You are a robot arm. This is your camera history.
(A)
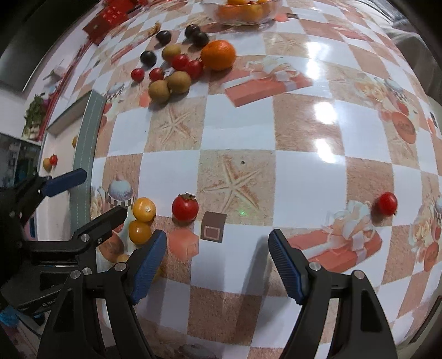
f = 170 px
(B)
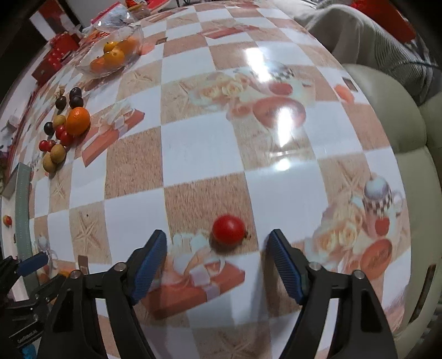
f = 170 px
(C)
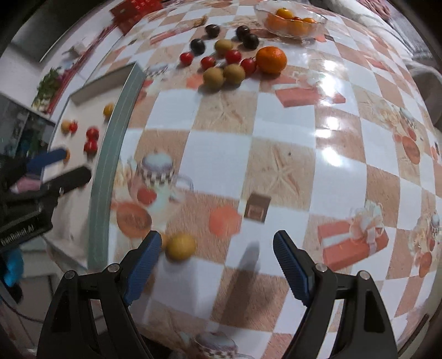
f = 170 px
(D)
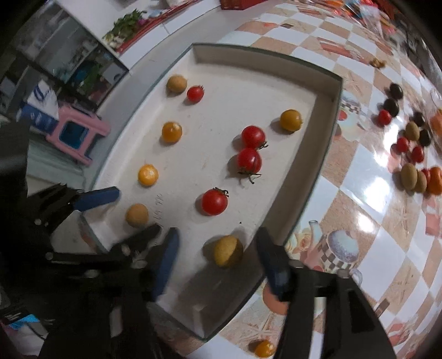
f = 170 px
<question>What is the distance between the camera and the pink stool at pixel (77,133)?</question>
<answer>Seen from the camera, the pink stool at pixel (77,133) lies at a depth of 96.5 centimetres.</answer>
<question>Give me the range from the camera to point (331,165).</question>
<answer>The z-distance from the camera to point (331,165) is 13.8 centimetres.</answer>
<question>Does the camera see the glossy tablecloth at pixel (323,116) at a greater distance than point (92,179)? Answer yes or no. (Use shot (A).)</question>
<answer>no</answer>
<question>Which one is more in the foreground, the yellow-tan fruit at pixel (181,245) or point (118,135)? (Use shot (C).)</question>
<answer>Looking at the yellow-tan fruit at pixel (181,245) and point (118,135), the camera sits closer to the yellow-tan fruit at pixel (181,245).</answer>
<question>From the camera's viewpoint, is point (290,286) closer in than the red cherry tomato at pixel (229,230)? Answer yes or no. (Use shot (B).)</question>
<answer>yes</answer>
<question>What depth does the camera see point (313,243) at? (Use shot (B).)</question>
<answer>The camera sees point (313,243) at a depth of 11.5 centimetres.</answer>
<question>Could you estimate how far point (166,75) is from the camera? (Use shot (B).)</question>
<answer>Point (166,75) is at a depth of 16.9 centimetres.</answer>
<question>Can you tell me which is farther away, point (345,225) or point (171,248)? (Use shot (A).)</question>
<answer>When point (345,225) and point (171,248) are compared by camera distance, the farther is point (171,248).</answer>
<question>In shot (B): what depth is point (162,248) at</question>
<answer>Relative to the camera, point (162,248) sits at a depth of 10.8 centimetres.</answer>
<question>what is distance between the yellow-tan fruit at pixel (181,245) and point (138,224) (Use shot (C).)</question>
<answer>Point (138,224) lies at a distance from the yellow-tan fruit at pixel (181,245) of about 6.6 centimetres.</answer>
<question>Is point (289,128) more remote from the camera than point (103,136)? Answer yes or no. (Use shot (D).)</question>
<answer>no</answer>
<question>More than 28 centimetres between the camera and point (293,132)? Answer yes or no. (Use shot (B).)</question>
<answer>no</answer>
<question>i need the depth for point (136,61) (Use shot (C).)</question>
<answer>Point (136,61) appears at a camera distance of 18.0 centimetres.</answer>
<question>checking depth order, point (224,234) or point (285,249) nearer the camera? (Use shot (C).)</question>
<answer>Out of point (224,234) and point (285,249), closest to the camera is point (285,249).</answer>
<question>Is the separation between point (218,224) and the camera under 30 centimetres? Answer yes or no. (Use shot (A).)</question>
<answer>yes</answer>
